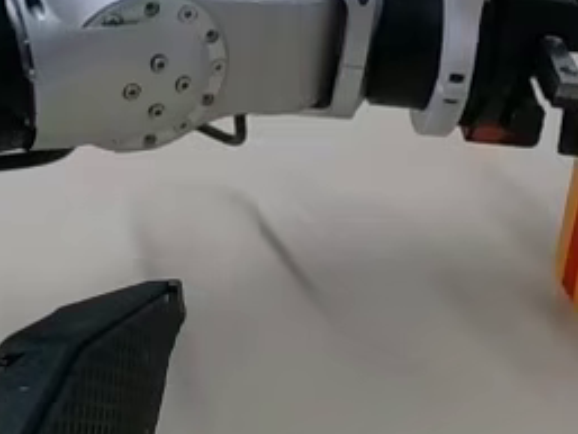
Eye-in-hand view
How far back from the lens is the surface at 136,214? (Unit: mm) 422
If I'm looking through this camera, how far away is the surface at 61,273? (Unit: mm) 383
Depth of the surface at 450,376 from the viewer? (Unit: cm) 33.1
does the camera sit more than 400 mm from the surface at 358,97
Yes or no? no
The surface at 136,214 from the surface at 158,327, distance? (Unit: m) 0.330
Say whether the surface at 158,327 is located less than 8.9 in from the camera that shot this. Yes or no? yes
